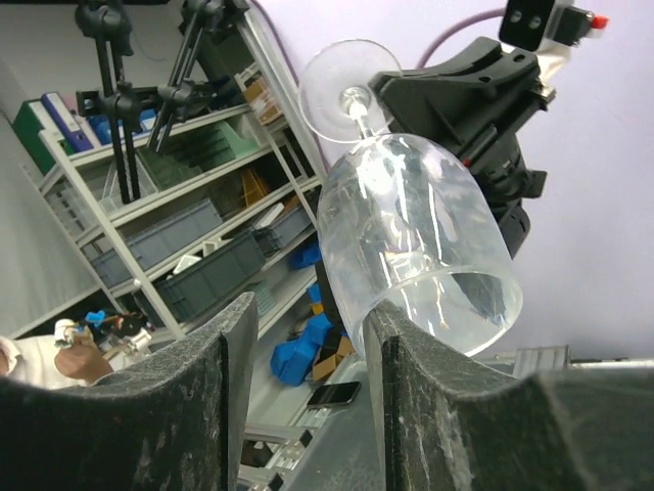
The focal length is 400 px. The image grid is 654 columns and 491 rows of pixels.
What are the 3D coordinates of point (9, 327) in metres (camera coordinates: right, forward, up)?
(-1.576, 1.962, -0.396)

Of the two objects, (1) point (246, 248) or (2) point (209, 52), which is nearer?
(1) point (246, 248)

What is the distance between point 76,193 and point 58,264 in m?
0.509

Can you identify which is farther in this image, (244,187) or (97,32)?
(244,187)

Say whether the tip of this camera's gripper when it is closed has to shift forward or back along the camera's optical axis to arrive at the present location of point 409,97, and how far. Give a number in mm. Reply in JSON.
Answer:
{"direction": "forward", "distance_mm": 114}

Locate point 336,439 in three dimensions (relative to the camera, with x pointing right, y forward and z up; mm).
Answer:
(17, 861, -412)

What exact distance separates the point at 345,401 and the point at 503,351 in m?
0.375

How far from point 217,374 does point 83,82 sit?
2802 millimetres

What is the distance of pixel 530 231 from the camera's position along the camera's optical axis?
70.5 cm

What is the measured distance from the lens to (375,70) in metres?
0.274

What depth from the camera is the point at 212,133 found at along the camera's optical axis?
252.9 cm

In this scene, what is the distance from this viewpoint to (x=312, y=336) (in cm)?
250.7

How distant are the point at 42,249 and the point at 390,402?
2.553 metres

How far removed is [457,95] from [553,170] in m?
0.452

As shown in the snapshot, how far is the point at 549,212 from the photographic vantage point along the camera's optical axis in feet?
2.213

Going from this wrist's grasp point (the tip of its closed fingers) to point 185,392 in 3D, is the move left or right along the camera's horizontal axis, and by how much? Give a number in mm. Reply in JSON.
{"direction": "left", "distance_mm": 19}

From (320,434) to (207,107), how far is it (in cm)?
229.7

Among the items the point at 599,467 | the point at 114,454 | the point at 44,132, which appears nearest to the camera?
the point at 599,467

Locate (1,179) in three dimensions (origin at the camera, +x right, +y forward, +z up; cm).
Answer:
(-169.4, 205.7, 35.1)

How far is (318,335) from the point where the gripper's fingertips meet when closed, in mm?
2365

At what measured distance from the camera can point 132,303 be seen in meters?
2.222

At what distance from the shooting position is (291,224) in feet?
8.720

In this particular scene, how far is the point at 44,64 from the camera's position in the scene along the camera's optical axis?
218.6 centimetres

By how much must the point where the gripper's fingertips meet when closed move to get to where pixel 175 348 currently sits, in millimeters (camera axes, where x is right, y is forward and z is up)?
(-29, -57, -5)

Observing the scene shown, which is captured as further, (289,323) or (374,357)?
(289,323)

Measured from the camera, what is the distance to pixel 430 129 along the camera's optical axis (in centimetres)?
28.5

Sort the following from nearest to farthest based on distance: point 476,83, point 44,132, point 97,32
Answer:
point 476,83, point 97,32, point 44,132
